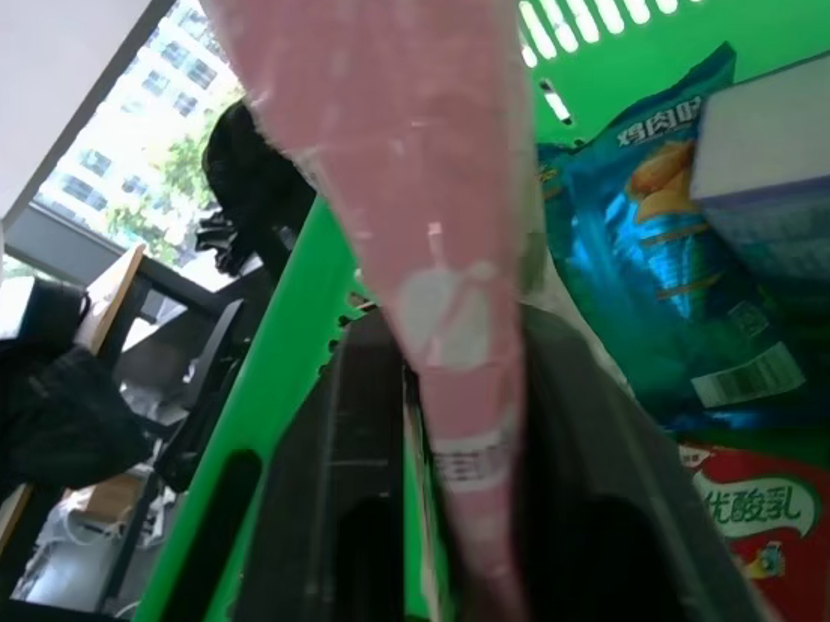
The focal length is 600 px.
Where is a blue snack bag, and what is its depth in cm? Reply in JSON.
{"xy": [663, 292], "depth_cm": 20.9}
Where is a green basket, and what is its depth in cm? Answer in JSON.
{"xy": [576, 89], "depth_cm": 29.4}
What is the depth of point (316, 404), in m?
0.067
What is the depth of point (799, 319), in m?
0.219
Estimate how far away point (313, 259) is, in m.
0.265
